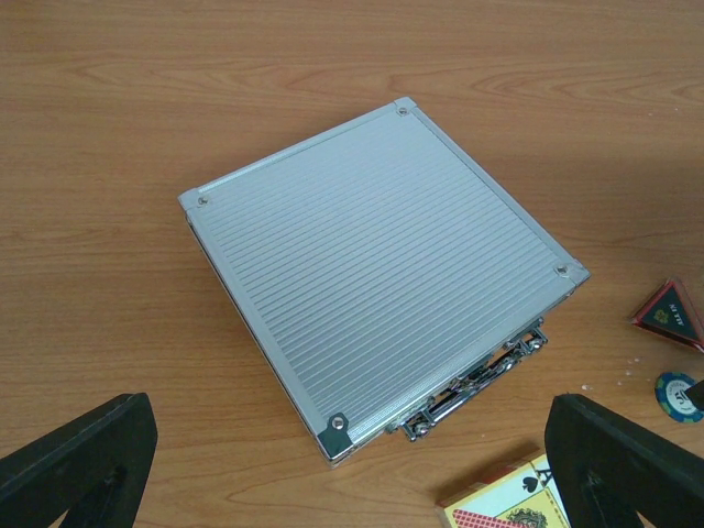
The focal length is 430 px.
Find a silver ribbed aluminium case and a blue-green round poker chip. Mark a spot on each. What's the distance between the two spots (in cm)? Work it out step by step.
Silver ribbed aluminium case: at (375, 261), depth: about 27.6 cm
Blue-green round poker chip: at (671, 385), depth: about 34.0 cm
Difference across the image: about 26.0 cm
Depth difference = 34.0 - 27.6 = 6.4 cm
Straight-line distance = sqrt(difference across the image^2 + depth difference^2) = sqrt(26.0^2 + 6.4^2) = 26.8 cm
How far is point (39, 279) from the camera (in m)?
0.329
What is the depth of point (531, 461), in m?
0.292
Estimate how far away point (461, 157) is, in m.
0.323
